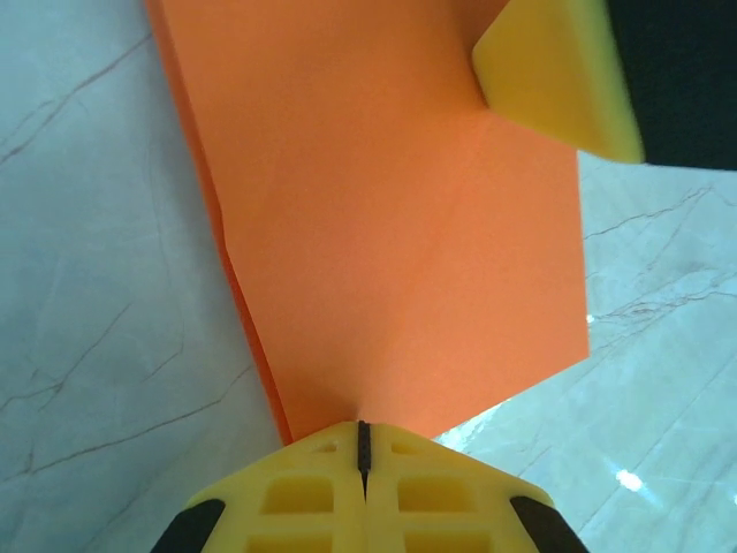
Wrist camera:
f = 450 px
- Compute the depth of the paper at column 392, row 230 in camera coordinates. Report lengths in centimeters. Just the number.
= 9.4
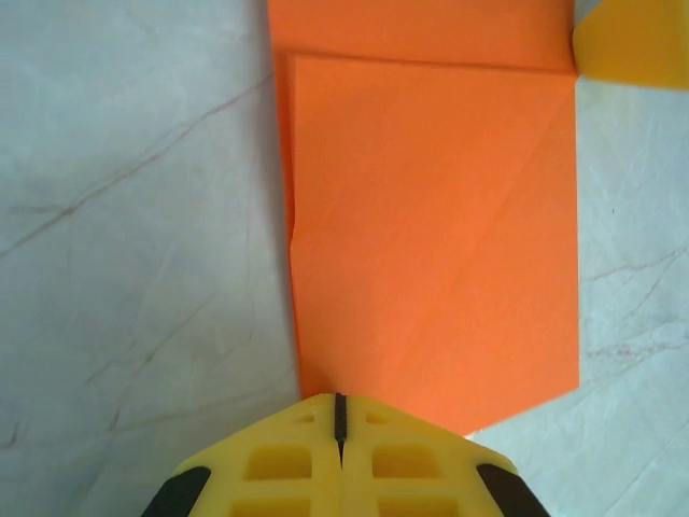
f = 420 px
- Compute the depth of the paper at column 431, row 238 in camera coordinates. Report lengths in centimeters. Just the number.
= 10.3
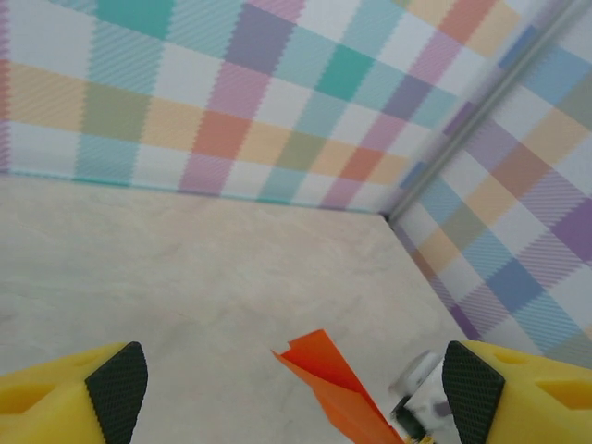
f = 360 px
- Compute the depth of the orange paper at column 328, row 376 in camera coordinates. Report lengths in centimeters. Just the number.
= 32.4
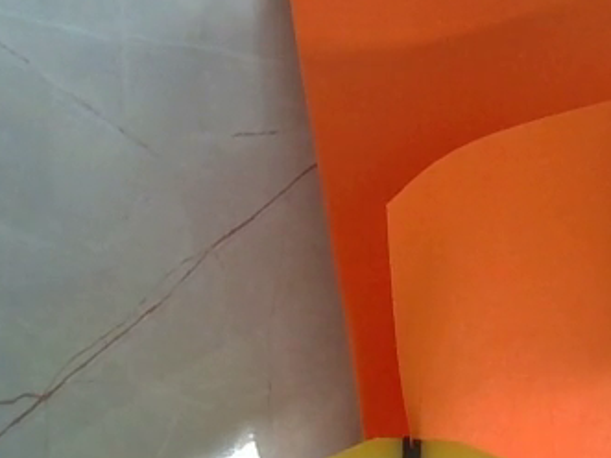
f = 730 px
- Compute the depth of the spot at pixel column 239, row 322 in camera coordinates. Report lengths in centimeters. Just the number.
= 10.8
